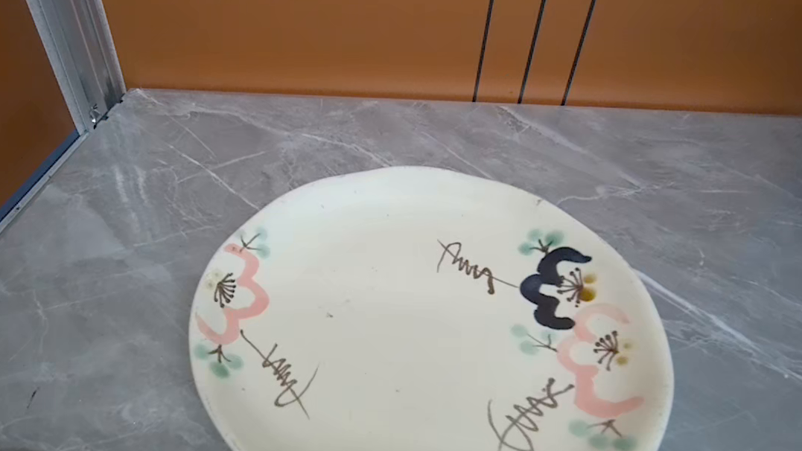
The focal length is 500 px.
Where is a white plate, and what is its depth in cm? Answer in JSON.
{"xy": [433, 374], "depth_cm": 21.1}
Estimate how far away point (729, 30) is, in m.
0.368
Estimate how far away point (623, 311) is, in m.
0.218
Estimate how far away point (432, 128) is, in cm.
36.4
